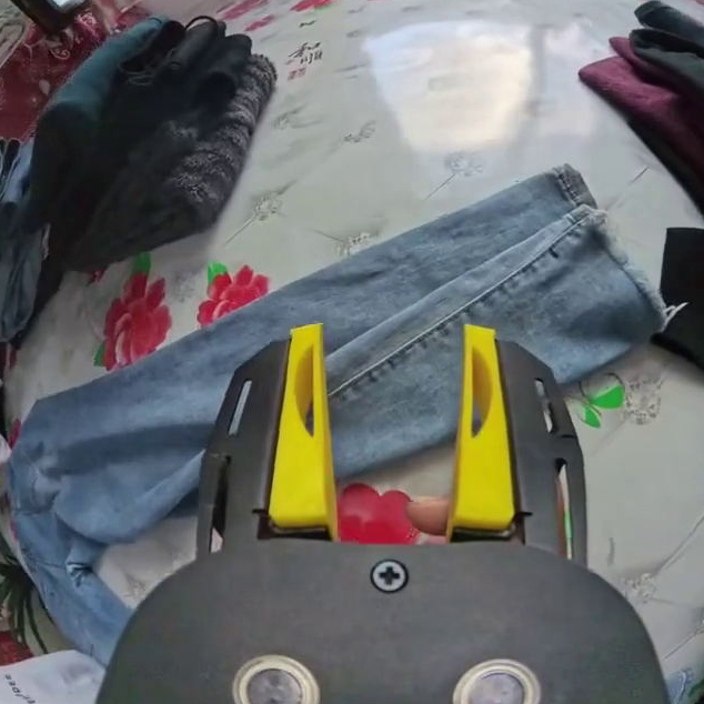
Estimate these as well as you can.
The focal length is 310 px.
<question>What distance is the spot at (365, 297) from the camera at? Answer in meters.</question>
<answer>Approximately 0.218 m</answer>
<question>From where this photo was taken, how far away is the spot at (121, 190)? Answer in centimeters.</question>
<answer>Approximately 26.1 cm</answer>
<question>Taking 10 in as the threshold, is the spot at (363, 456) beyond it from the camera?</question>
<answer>No</answer>
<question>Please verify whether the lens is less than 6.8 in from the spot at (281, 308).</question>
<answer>No</answer>
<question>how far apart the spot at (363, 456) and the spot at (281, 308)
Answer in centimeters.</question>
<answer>Approximately 12.4 cm</answer>
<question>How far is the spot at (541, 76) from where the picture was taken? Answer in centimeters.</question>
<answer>Approximately 22.0 cm</answer>
